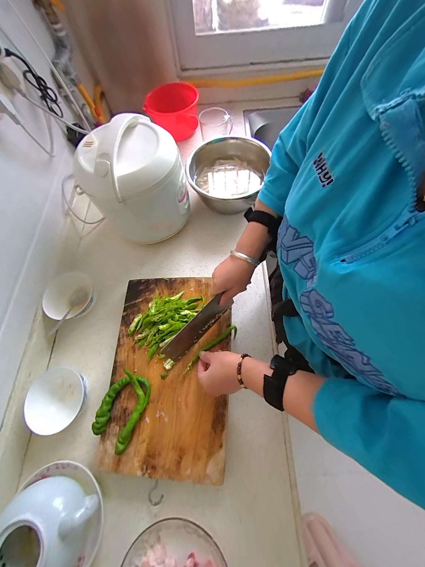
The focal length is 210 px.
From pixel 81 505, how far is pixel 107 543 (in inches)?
3.63

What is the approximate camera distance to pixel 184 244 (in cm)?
58.8

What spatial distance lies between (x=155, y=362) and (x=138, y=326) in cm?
8.7

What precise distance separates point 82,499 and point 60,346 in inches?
11.46

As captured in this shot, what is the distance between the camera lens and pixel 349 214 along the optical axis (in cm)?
18.1

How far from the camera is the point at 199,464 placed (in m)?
0.364

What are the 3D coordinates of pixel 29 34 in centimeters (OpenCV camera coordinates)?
(-41.9, -56.9, 47.0)

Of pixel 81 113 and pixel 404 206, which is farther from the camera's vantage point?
pixel 81 113

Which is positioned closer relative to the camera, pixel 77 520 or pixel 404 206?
pixel 404 206

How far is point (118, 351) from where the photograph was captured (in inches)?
17.65

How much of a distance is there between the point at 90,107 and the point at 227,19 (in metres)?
0.551

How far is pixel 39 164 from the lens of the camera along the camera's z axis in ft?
1.634

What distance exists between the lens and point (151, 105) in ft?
2.320

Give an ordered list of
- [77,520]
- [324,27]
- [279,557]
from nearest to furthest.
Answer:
[77,520], [279,557], [324,27]

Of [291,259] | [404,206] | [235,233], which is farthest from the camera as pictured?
[235,233]

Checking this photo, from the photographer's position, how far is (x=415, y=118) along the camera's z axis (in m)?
0.125

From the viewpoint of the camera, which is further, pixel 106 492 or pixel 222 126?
pixel 222 126

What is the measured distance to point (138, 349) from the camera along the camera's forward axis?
1.465 ft

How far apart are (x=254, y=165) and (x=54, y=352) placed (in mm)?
724

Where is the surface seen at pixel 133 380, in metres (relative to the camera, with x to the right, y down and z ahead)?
(-0.155, 0.190, 0.403)

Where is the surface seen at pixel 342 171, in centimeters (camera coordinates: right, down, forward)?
(11.9, -10.3, 18.9)

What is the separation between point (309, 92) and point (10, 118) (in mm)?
947

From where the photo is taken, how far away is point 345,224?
0.603 feet
